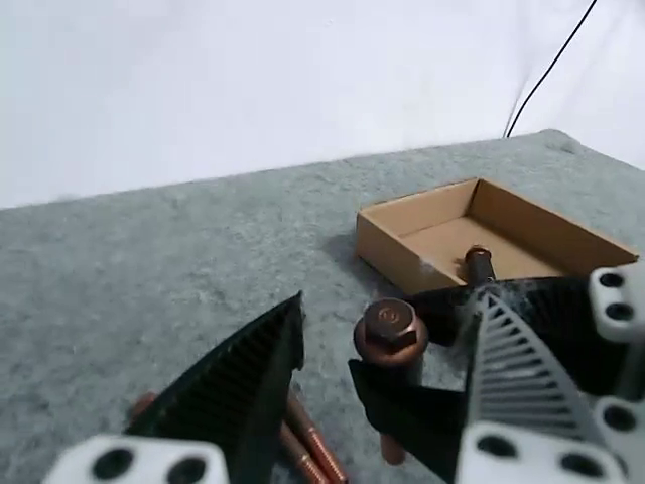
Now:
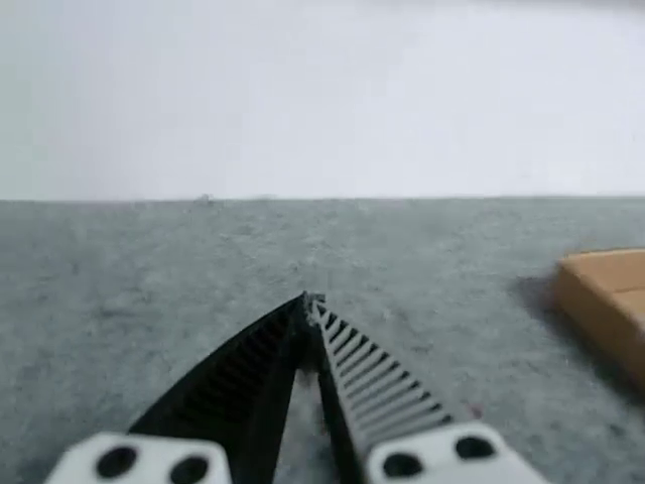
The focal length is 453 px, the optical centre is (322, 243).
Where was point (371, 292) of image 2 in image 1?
[187, 279]
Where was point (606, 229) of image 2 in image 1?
[405, 178]
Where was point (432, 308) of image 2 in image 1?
[250, 281]
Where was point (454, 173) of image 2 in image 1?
[266, 145]
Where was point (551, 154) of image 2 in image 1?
[352, 116]
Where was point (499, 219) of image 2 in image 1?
[313, 183]
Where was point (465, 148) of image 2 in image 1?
[271, 119]
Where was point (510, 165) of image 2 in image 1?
[317, 131]
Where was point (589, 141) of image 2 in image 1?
[381, 100]
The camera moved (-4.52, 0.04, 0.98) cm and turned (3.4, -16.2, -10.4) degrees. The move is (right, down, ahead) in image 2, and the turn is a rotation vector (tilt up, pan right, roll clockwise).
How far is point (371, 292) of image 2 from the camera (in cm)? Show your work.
Same point in image 1: (187, 279)
Lens distortion: small
Without the rotation = (187, 279) rotated by (-3.4, 16.2, 10.4) degrees = (311, 291)
Disparity in x = 311 - 371 = -60 px
Pixels from centre = 311 - 322 = -11 px
Depth = (focal length × move right - pixels from centre × move ahead) / disparity = (453 × (-4.52) - (-11) × 0.98) / (-60) = (-2047.56 - (-10.78)) / (-60) = -2036.78 / (-60) = 33.9 cm
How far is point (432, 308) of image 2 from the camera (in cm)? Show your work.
Same point in image 1: (250, 281)
Lens distortion: small
Without the rotation = (250, 281) rotated by (-3.4, 16.2, 10.4) degrees = (370, 306)
Disparity in x = 370 - 432 = -62 px
Pixels from centre = 370 - 322 = 48 px
Depth = (focal length × move right - pixels from centre × move ahead) / disparity = (453 × (-4.52) - 48 × 0.98) / (-62) = (-2047.56 - 47.04) / (-62) = -2094.6 / (-62) = 33.8 cm
